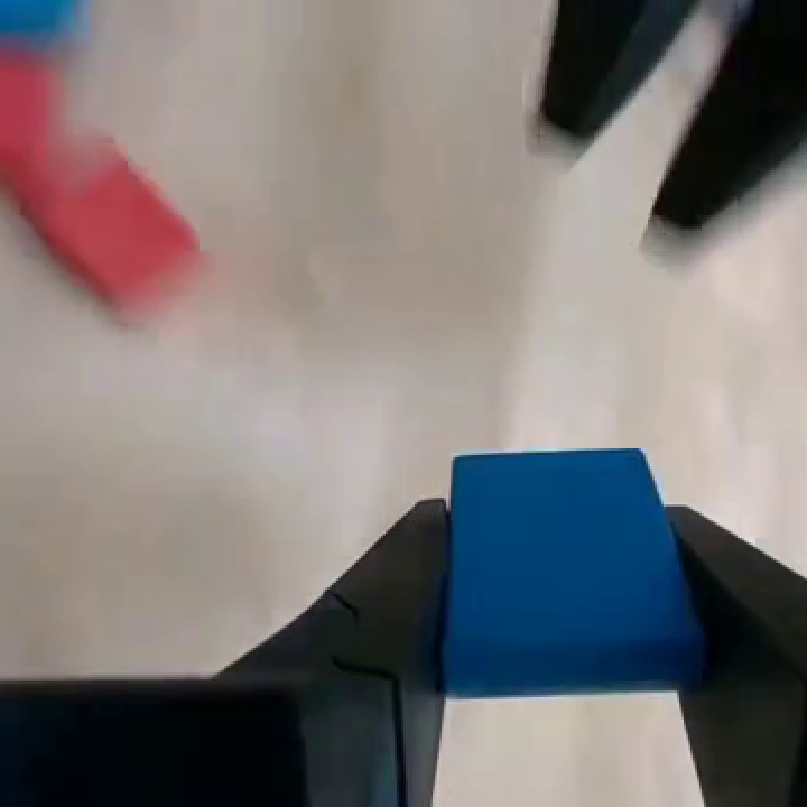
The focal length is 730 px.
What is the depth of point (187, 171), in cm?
22.6
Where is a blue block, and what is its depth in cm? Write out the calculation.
Position in the image: (568, 595)
Edges: (450, 577), (681, 568)
Size in pixels = √((681 − 450)² + (577 − 568)²) = 231 px
Actual size ≈ 2.7 cm
Depth = focal length × actual size / size in pixels = 730 × 2.7 / 231 = 8.5 cm
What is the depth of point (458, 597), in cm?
8.1
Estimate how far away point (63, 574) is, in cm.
20.1
